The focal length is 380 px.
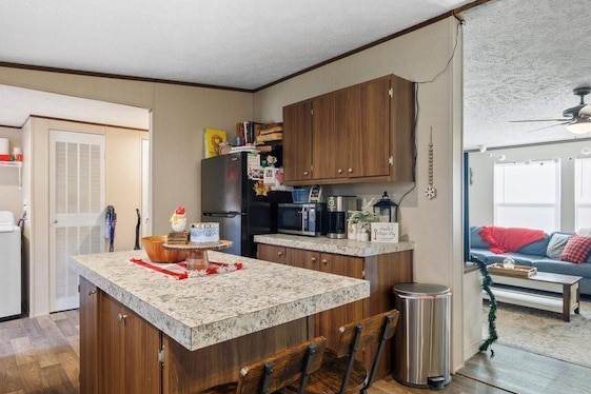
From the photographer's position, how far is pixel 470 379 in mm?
2631

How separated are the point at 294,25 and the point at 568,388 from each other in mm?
3147

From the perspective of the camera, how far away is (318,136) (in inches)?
130

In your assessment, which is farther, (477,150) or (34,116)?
(477,150)

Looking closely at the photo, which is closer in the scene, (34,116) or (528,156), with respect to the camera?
(34,116)

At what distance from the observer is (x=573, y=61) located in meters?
3.48

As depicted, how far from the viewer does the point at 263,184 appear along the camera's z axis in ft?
11.9

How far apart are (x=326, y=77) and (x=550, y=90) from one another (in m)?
2.62

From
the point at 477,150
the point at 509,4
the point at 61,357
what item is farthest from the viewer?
the point at 477,150

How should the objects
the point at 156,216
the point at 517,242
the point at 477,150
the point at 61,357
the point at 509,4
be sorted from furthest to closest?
1. the point at 477,150
2. the point at 517,242
3. the point at 156,216
4. the point at 61,357
5. the point at 509,4

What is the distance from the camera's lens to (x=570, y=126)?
4.46m

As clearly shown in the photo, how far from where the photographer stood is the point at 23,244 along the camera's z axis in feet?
15.0

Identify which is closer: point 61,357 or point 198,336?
point 198,336

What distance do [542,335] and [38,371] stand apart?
431cm

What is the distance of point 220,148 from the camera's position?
4.15m

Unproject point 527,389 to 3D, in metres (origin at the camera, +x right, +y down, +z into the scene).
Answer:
(1.53, 1.27, 2.51)

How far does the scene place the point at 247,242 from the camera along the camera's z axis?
11.3 feet

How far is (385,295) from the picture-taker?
8.74 feet

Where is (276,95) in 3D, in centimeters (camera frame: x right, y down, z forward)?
(-21, -112, 420)

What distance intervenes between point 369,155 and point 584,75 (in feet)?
8.56

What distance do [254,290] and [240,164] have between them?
7.16 feet

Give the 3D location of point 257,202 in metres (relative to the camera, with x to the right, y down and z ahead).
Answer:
(-0.36, 0.06, 3.54)

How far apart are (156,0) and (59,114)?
2.54 meters
